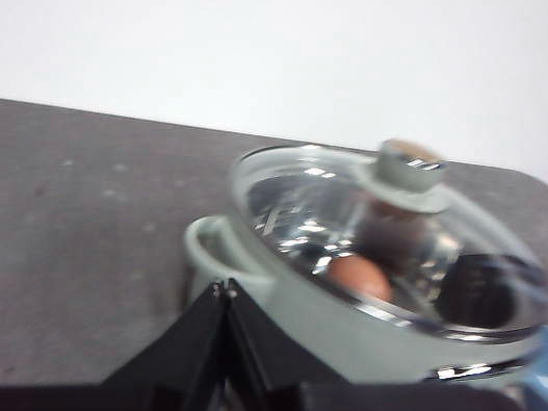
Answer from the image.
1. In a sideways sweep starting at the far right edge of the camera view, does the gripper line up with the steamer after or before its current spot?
before
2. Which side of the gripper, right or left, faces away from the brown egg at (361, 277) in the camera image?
left
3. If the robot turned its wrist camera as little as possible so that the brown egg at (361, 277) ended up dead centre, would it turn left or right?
right
